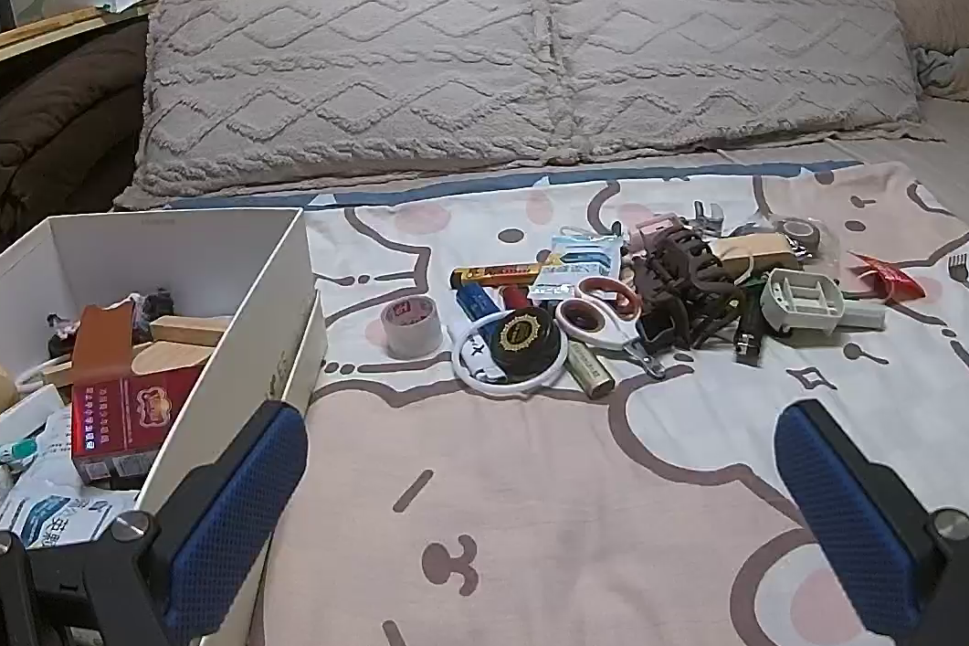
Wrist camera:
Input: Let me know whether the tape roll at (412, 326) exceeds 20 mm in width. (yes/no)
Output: Yes.
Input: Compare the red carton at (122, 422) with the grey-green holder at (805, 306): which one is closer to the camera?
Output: red carton
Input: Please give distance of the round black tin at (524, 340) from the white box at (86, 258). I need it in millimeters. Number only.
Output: 381
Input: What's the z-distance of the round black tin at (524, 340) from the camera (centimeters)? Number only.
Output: 37.9
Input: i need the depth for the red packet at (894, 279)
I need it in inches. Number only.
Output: 15.9
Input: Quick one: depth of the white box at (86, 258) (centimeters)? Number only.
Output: 36.7
